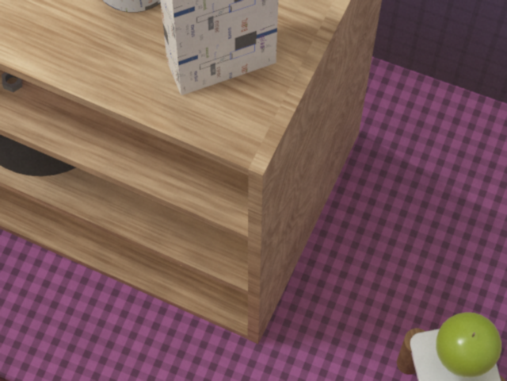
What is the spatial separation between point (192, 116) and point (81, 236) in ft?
1.680

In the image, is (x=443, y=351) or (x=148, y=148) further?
(x=443, y=351)

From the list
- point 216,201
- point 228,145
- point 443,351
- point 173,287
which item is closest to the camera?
point 228,145

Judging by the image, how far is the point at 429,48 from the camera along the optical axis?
87.03 inches

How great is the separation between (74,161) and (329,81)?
0.264 m

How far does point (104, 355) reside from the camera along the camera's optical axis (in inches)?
65.17

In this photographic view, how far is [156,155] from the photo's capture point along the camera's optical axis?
4.554ft

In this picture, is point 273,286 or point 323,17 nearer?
point 323,17

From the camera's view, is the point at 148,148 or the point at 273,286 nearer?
the point at 148,148

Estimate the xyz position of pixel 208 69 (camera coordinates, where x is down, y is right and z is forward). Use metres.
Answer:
(-0.104, -0.039, 1.209)

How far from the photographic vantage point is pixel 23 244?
171.0 cm

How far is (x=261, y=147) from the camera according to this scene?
1.215 m

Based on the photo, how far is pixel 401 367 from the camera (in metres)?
1.636

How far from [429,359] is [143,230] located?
0.349 m

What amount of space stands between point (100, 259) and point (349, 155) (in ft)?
1.108

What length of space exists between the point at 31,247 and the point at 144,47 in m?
0.525

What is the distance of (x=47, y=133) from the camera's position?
1.397 meters

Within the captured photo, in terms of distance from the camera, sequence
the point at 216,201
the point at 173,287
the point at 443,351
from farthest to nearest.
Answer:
the point at 173,287
the point at 443,351
the point at 216,201

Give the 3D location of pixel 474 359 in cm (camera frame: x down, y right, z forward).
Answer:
(18.0, 23.6, 150.2)

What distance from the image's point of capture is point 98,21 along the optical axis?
1263 mm

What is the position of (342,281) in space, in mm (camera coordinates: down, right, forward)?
(109, 108, 1693)

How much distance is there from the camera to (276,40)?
3.963 ft

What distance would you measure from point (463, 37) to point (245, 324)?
2.320 feet
